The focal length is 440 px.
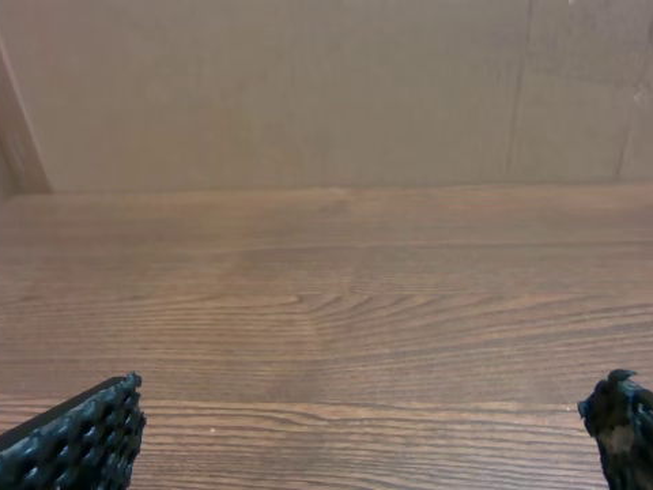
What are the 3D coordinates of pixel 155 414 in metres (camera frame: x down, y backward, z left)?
(0.116, -0.306, 0.116)

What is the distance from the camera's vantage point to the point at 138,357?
0.356 m

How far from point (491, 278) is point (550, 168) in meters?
0.265

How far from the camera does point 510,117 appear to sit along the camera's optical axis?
1.826 feet

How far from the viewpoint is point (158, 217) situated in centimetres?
58.4

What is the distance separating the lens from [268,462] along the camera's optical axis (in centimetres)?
26.8

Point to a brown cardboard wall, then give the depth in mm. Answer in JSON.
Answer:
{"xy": [323, 82], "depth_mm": 565}

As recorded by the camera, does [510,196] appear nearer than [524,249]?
No

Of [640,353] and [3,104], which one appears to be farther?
[3,104]

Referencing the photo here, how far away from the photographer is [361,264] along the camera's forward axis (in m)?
0.447

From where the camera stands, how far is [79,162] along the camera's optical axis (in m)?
0.660

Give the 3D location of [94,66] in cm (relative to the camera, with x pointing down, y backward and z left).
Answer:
(-23.3, -59.0, 30.2)

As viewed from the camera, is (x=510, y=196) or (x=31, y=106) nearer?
(x=510, y=196)

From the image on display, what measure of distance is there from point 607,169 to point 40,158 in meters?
0.802

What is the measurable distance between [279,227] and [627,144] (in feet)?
1.525

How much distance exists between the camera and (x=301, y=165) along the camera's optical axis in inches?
24.47

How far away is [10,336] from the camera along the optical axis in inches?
15.50

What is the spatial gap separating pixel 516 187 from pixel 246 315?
0.399 m
